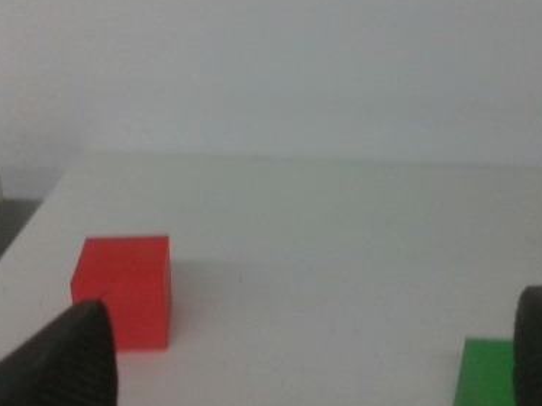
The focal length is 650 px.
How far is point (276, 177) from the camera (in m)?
0.618
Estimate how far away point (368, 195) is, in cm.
59.0
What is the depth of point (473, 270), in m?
0.487
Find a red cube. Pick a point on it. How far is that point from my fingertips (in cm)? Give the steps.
Where the fingertips would meet: at (320, 333), depth ≈ 11.9 cm
Red cube: at (126, 290), depth ≈ 37.2 cm
Forward = object depth − fingertip depth = 37.2 − 11.9 = 25.3 cm
Right of the fingertips ≈ -10.2 cm
Down from the fingertips ≈ 3.6 cm
Distance = √(forward² + right² + down²) = √(25.3² + (-10.2)² + 3.6²) = 27.5 cm
